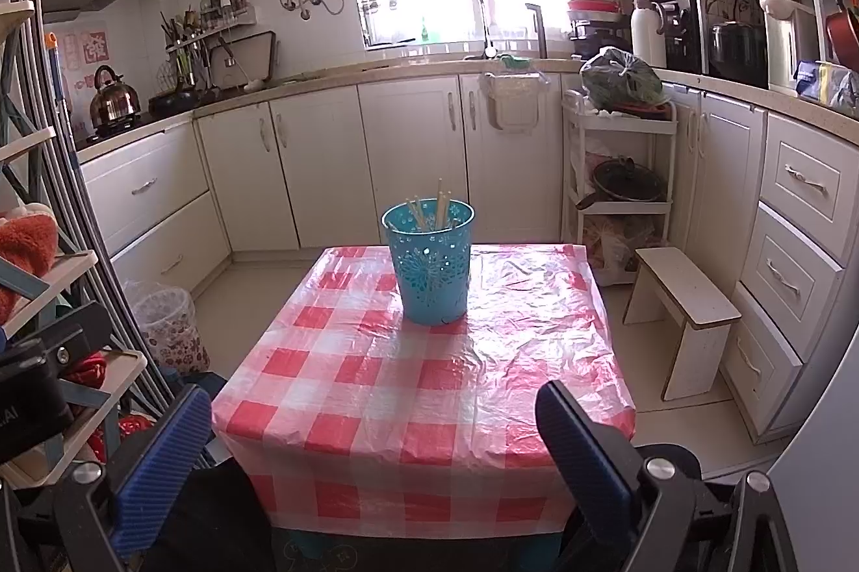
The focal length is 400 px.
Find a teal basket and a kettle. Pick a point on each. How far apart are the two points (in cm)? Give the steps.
Teal basket: pixel (430, 261), depth ≈ 52.8 cm
Kettle: pixel (115, 100), depth ≈ 130.8 cm
Gap across the image ≈ 137.0 cm
Depth gap = 130.8 − 52.8 = 78.0 cm
Straight-line distance = √(gap across the image² + depth gap²) = √(137.0² + 78.0²) = 157.6 cm
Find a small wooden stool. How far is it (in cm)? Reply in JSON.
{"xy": [672, 282], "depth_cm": 82.9}
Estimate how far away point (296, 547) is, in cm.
68.0
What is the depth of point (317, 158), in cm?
153.1
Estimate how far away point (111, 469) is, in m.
0.070
